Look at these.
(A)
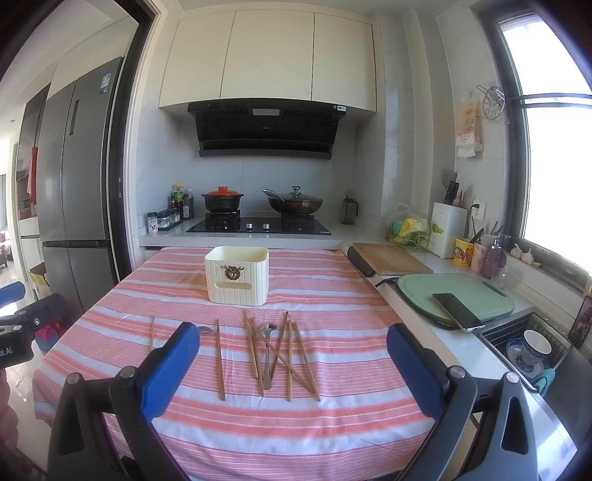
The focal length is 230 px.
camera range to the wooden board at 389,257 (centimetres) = 77.3
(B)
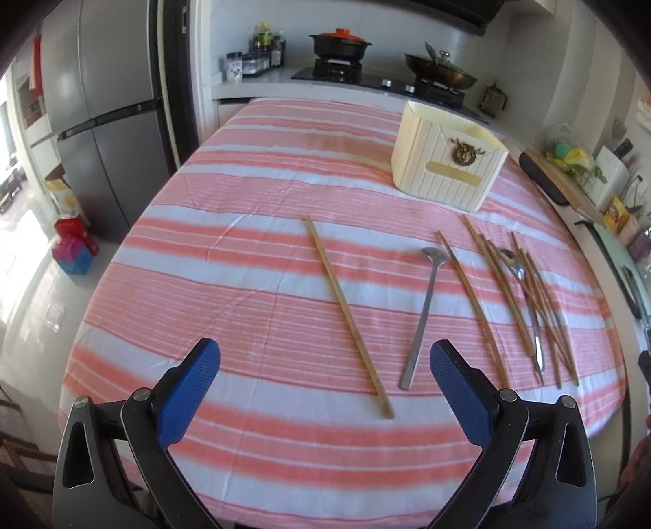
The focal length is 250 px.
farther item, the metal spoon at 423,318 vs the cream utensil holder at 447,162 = cream utensil holder
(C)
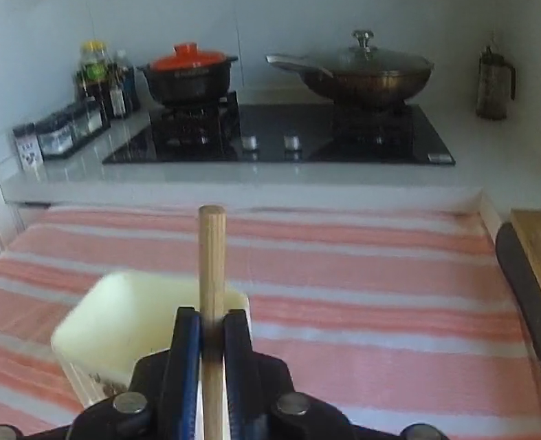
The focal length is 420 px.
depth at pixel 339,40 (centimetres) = 111.5
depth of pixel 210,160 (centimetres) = 84.3
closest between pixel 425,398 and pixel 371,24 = pixel 425,398
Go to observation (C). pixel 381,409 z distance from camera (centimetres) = 38.8
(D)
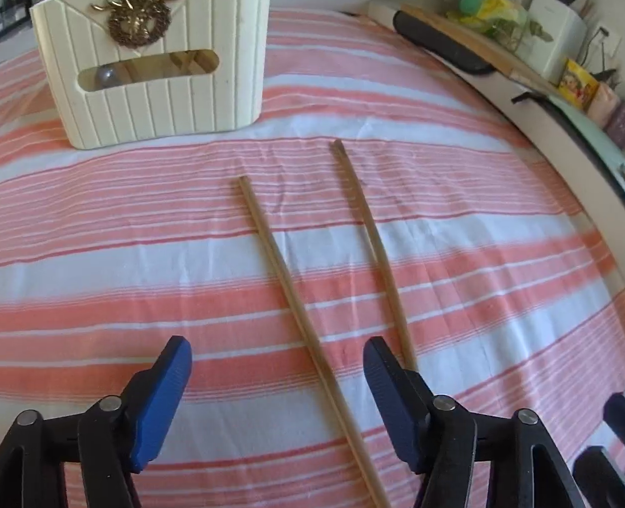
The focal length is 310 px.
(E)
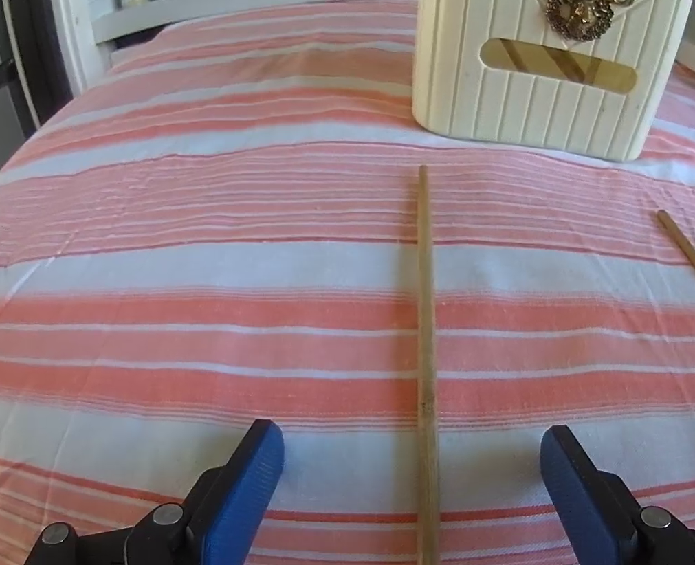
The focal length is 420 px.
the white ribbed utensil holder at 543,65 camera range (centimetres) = 19.3
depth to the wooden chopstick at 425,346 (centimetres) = 13.7
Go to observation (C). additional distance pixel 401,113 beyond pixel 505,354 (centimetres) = 45.2
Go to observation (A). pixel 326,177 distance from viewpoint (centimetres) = 150.0
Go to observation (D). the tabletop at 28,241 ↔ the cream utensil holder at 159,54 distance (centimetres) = 13.9
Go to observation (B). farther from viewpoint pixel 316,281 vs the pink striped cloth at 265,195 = pink striped cloth at 265,195
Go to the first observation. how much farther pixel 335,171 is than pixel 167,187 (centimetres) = 23.9
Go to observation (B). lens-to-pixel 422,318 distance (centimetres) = 22.6
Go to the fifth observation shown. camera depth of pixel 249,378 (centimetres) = 13.1
